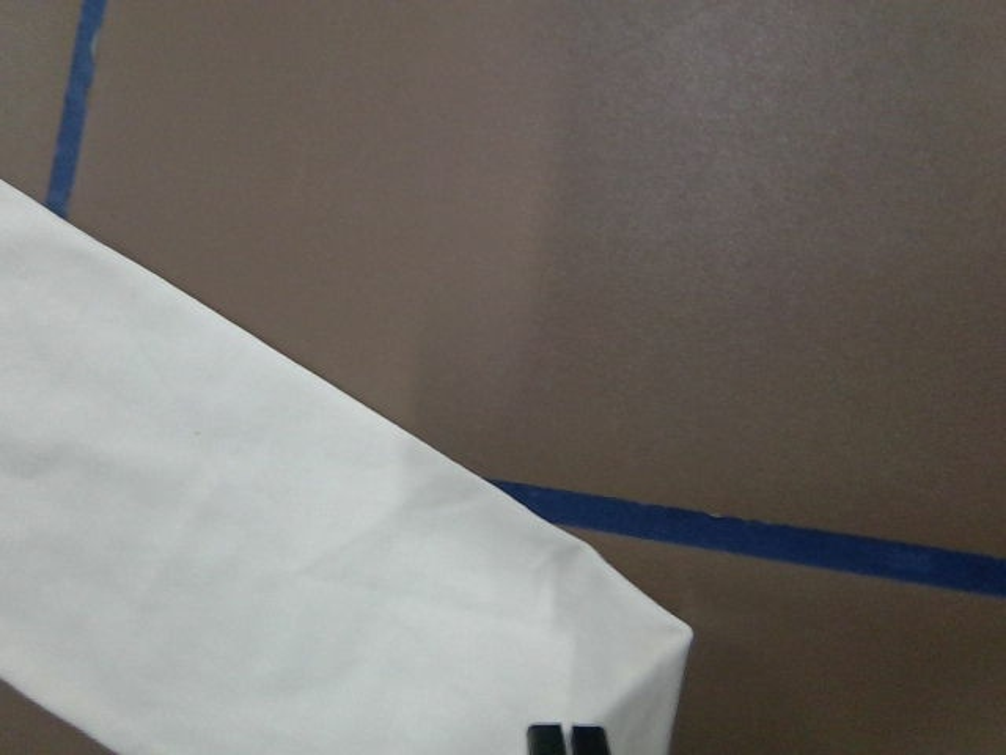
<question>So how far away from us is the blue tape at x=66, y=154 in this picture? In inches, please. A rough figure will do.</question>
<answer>~10 inches</answer>
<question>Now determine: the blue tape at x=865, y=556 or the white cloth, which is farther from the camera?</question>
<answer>The white cloth</answer>
